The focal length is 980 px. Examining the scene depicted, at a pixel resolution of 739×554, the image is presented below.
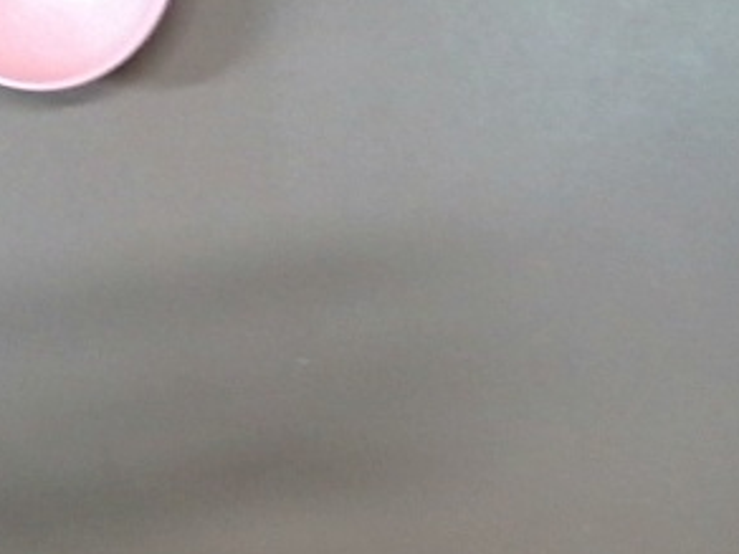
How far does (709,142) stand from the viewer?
48.5 centimetres

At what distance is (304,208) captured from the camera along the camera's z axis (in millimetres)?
508

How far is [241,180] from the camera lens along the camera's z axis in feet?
1.672

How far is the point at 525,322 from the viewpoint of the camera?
1.661 feet

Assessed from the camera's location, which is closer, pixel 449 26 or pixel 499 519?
pixel 449 26

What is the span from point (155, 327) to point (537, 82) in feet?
0.763

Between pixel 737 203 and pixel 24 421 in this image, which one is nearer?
pixel 737 203

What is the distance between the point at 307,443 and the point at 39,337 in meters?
0.158

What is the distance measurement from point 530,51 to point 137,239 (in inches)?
8.62

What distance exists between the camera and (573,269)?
500 millimetres

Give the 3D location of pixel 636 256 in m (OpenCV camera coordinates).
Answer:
(0.133, -0.009, 0.496)

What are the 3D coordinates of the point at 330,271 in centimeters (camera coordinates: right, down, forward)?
(-2.1, -0.2, 51.2)

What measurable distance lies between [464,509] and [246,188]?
20.7cm

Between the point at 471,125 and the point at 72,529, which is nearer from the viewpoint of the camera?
the point at 471,125

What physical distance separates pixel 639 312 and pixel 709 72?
4.67 inches

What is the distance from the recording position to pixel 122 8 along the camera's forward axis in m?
0.488

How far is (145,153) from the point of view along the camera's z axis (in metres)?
0.512

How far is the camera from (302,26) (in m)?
0.496

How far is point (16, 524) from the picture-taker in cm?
55.2

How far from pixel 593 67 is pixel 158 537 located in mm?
342

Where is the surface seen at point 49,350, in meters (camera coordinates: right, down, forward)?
(-0.176, 0.041, 0.533)
